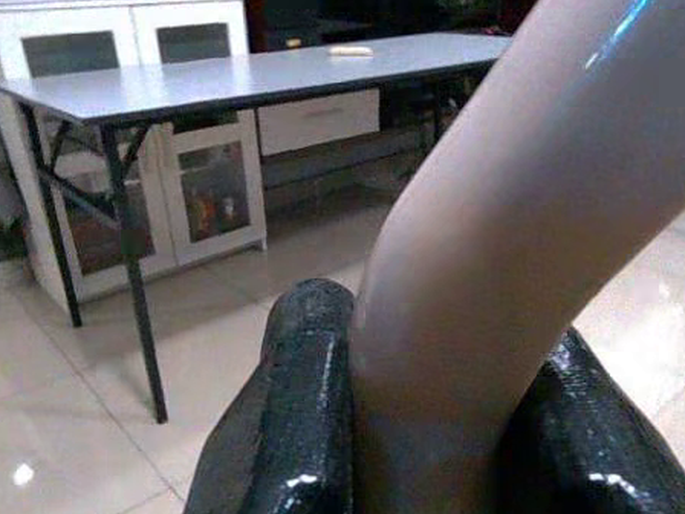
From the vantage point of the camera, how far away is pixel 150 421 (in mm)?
1299

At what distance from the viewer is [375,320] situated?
69 millimetres

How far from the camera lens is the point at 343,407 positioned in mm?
67

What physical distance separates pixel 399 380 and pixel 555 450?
0.058 feet

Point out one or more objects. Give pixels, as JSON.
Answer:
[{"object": "grey table", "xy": [243, 72]}]

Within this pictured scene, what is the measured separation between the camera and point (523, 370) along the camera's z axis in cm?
6.1

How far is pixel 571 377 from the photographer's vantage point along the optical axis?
6.6cm

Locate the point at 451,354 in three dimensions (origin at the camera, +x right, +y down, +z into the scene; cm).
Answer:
(1.1, 1.0, 6.2)

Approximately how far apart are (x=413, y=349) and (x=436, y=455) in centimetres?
1.3

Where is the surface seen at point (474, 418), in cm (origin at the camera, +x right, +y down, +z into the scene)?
(1.4, 1.7, 6.4)

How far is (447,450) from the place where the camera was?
67 mm

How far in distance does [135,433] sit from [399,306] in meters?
1.324

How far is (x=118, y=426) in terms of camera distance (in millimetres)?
1294

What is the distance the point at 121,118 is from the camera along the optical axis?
1068mm
